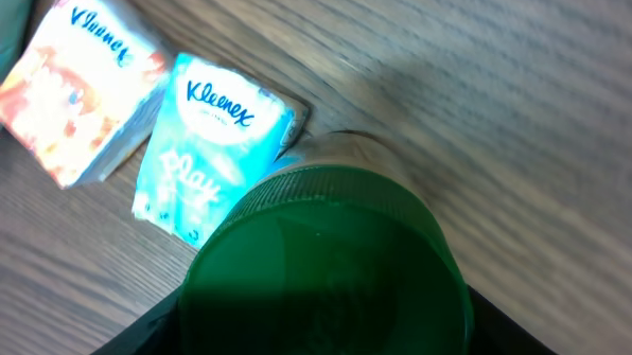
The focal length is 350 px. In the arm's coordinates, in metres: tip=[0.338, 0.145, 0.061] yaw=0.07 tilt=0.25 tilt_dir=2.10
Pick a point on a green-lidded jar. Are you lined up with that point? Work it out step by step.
Green-lidded jar: pixel (326, 287)
Going straight down, the gripper lands at: (335, 301)
Offset right in the image ≈ 0.000 m
Offset up in the image ≈ 0.018 m
Image right, in the arm's axes = (cos(yaw), sin(yaw)) = (cos(0.07), sin(0.07)) = (0.998, 0.070)
Image up, in the arm's axes = (-sin(yaw), cos(yaw)) = (-0.070, 0.998)
Move = offset right · image right + offset up · image up = 0.000 · (0.998, 0.070) + 0.018 · (-0.070, 0.998) = (-0.001, 0.018) m
New position = tip + move = (0.338, 0.145) + (-0.001, 0.018) = (0.337, 0.163) m
Length of the move = √((-0.001)² + 0.018²) = 0.018 m
Lined up (within 0.02 m)? 0.018 < 0.02, so yes
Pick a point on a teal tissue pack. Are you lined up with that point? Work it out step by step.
Teal tissue pack: pixel (229, 123)
Going straight down, the gripper lands at: (335, 301)
Offset right in the image ≈ -0.047 m
Offset up in the image ≈ 0.045 m
Image right, in the arm's axes = (cos(yaw), sin(yaw)) = (cos(0.07), sin(0.07)) = (0.998, 0.070)
Image up, in the arm's axes = (-sin(yaw), cos(yaw)) = (-0.070, 0.998)
Move = offset right · image right + offset up · image up = -0.047 · (0.998, 0.070) + 0.045 · (-0.070, 0.998) = (-0.050, 0.042) m
New position = tip + move = (0.338, 0.145) + (-0.050, 0.042) = (0.288, 0.187) m
Length of the move = √((-0.050)² + 0.042²) = 0.065 m
Lined up (within 0.02 m)? 0.065 ≥ 0.02, so no
